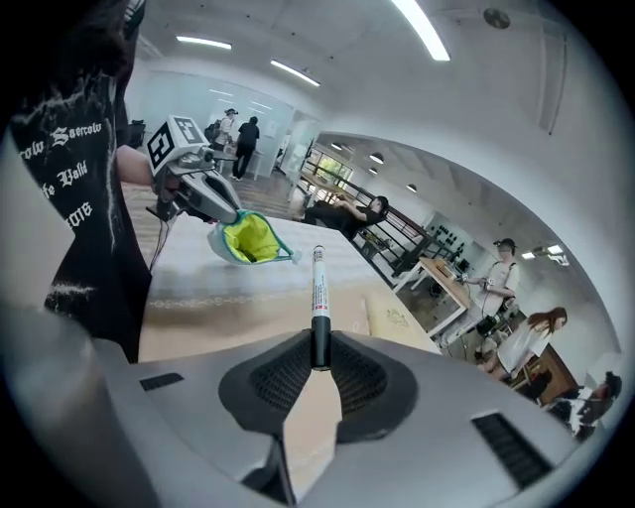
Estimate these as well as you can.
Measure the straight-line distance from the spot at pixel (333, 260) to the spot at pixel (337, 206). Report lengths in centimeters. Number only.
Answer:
159.5
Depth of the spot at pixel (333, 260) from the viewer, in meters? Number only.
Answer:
0.603
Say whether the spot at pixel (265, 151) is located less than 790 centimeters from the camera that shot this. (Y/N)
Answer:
Y
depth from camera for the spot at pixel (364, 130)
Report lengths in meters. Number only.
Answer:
2.951
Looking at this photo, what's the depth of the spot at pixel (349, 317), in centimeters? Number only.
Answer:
39.8
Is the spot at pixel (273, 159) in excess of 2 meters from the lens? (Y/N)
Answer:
Y
